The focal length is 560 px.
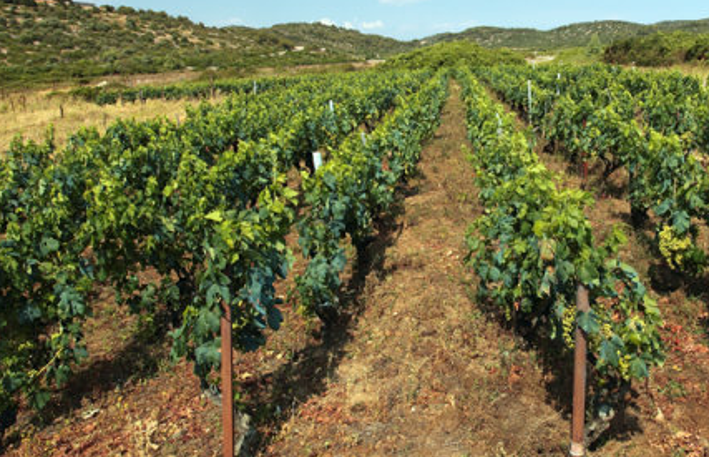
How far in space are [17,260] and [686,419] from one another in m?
6.13

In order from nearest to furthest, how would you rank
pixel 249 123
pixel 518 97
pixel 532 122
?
pixel 249 123 < pixel 532 122 < pixel 518 97

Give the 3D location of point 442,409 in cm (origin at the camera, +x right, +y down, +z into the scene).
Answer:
(83, 163, 520)

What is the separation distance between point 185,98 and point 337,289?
117 feet

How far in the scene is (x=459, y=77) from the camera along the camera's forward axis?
153ft

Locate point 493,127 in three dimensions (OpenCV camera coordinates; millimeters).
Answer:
(2557, -1849, 9910)

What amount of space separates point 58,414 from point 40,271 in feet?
4.45

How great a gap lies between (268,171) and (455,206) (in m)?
3.53

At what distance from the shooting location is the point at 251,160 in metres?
9.36

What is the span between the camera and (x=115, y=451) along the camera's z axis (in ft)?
17.8

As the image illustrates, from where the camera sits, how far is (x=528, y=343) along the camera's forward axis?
5.96 m

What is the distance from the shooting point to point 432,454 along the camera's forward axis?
4.67 m

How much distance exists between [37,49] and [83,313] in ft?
231

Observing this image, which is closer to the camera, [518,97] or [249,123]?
[249,123]

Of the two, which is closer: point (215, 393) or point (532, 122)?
point (215, 393)

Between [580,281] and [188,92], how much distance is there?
133 feet

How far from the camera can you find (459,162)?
14.8 meters

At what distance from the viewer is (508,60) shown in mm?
56954

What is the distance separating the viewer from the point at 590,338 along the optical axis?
480 centimetres

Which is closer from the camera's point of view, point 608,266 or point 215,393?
point 608,266

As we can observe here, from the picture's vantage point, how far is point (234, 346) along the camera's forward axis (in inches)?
212

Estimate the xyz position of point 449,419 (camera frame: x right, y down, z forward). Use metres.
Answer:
(0.86, 1.67, 5.05)

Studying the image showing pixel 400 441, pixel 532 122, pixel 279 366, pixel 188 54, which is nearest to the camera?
pixel 400 441
